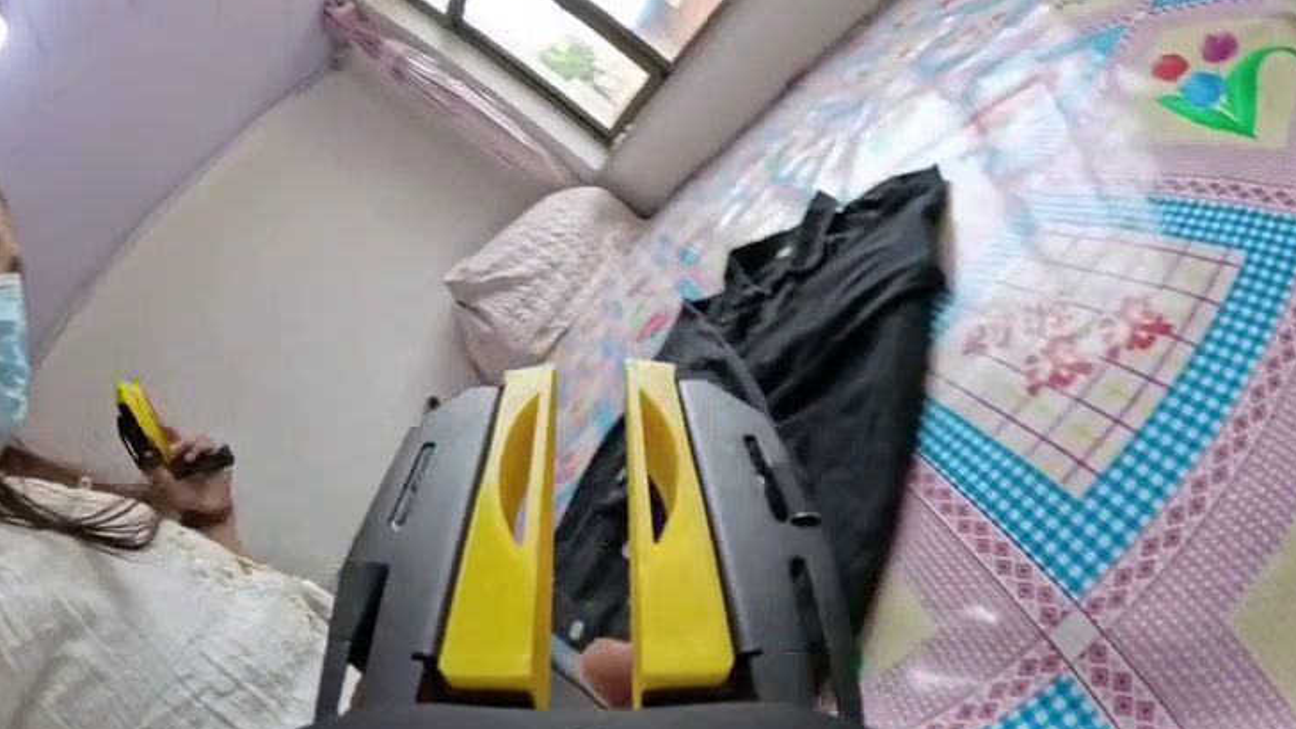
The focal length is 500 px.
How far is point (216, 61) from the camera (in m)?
1.90
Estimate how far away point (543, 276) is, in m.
2.50
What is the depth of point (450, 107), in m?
2.62
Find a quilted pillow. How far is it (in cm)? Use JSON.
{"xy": [520, 296], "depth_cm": 248.1}
